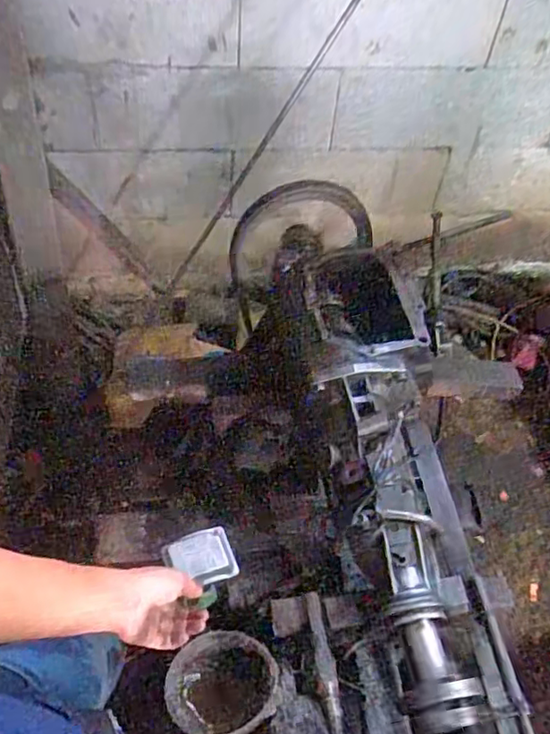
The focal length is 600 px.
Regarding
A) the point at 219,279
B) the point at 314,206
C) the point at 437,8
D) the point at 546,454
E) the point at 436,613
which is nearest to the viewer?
the point at 436,613

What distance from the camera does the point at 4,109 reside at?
1465 millimetres

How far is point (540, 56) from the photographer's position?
1.542m

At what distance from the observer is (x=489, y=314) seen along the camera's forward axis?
1.894m

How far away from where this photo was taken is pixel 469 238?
184.8cm

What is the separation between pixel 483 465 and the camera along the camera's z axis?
63.87 inches

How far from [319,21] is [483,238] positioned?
2.600ft

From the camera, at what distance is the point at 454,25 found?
57.39 inches

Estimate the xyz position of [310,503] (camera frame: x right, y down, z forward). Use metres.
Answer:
(0.050, 0.195, 0.814)

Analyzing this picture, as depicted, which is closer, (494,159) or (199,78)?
(199,78)

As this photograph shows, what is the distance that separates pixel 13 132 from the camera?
4.963 ft

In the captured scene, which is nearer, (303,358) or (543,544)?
(303,358)

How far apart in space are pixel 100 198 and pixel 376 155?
0.735 metres

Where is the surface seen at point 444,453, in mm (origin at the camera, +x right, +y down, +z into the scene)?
(463, 252, 1649)

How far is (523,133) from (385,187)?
1.176ft

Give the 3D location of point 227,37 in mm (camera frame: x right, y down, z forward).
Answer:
(-103, -682, 1399)

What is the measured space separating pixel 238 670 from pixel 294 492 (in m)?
0.266

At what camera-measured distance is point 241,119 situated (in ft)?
4.975

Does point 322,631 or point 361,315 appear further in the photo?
point 361,315

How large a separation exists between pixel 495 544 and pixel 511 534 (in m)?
0.077

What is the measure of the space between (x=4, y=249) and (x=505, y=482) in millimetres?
1413

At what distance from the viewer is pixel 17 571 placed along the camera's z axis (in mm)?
440

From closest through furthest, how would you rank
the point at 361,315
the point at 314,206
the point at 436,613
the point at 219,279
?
the point at 436,613 → the point at 361,315 → the point at 314,206 → the point at 219,279
